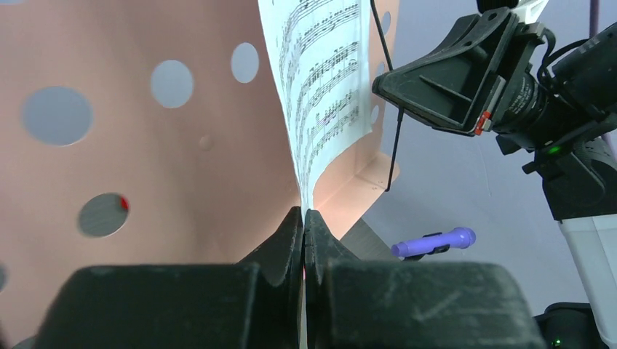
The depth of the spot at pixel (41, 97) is 0.093 m.
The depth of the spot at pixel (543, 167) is 0.307 m.
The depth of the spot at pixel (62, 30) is 0.092 m.
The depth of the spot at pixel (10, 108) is 0.088 m.
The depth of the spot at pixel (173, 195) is 0.146 m.
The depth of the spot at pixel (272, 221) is 0.220 m.
